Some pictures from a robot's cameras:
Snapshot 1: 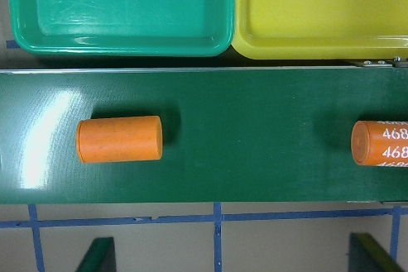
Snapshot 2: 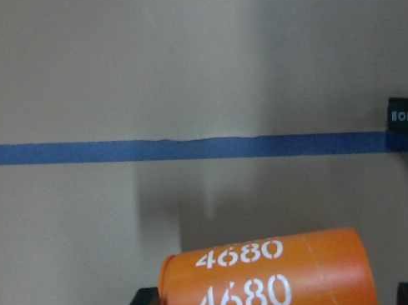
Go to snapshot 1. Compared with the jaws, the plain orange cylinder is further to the left in the image.
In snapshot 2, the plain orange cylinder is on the right.
